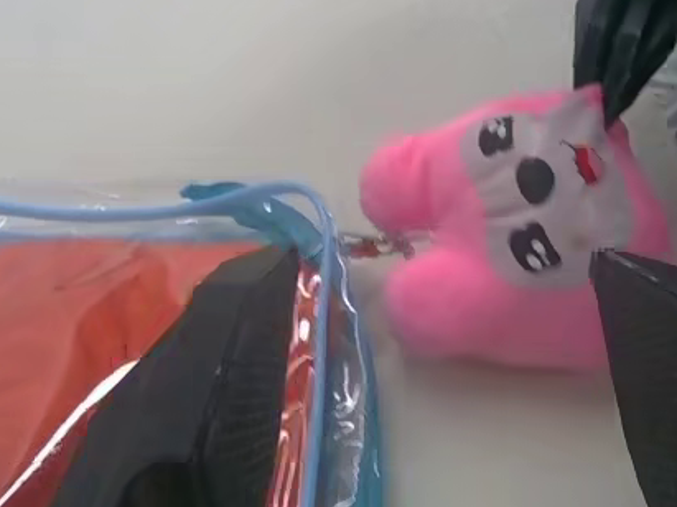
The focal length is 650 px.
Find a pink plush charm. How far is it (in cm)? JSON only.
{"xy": [519, 188], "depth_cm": 21.0}
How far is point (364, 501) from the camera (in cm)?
18.6
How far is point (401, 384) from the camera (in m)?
0.225
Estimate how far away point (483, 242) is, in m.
0.213
